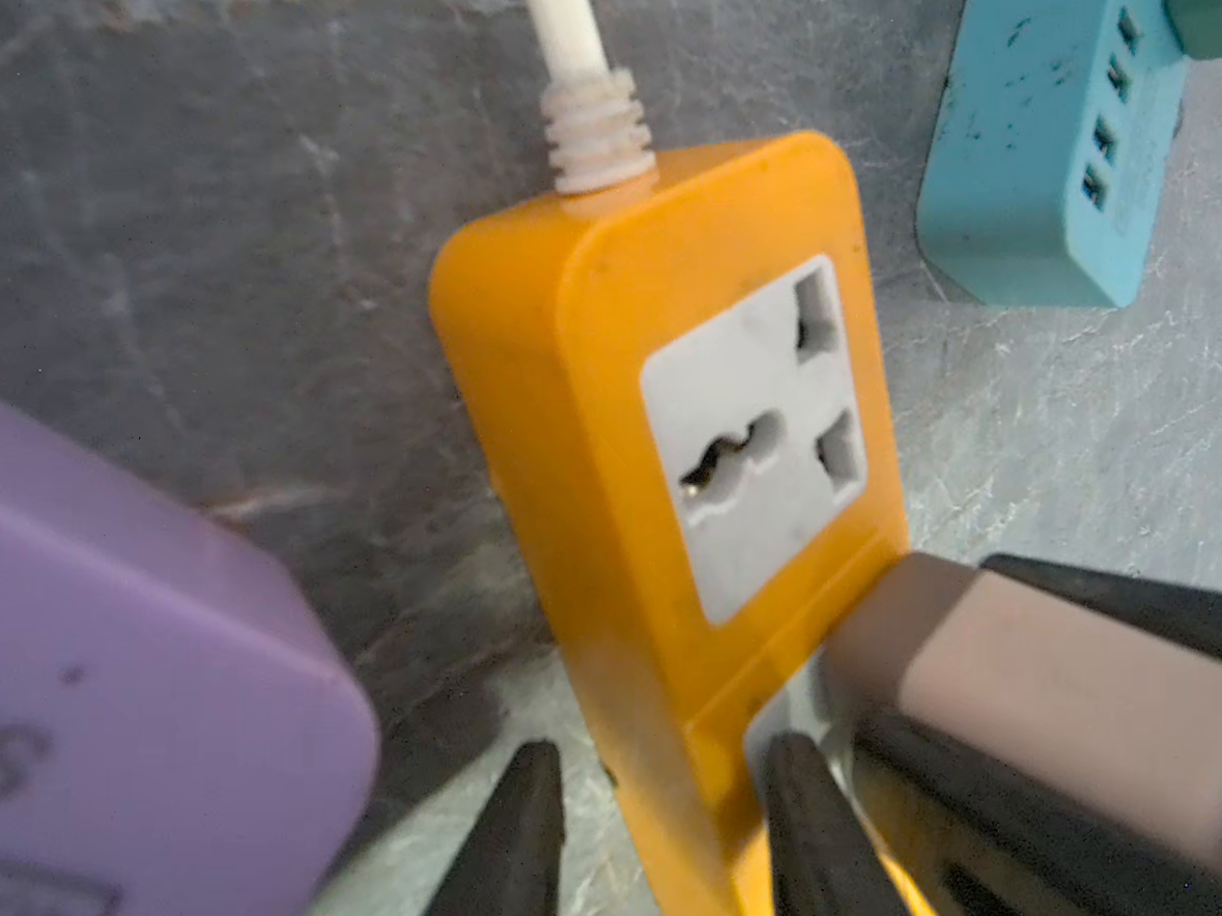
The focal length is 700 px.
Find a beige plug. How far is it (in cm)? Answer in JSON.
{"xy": [1136, 723], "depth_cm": 7.5}
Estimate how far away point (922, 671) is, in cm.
8.7
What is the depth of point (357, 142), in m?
0.082
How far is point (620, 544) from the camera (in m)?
0.075
